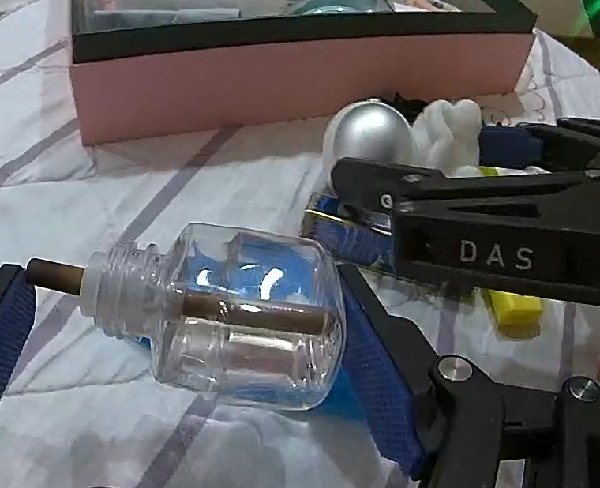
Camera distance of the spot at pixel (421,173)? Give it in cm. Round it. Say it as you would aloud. seventeen centimetres
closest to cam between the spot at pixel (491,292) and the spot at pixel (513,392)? the spot at pixel (513,392)
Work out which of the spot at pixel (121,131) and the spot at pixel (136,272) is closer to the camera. the spot at pixel (136,272)
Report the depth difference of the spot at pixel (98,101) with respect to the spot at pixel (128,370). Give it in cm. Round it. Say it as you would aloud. five centimetres
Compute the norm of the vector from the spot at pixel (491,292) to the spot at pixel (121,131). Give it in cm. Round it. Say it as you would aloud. eighteen centimetres
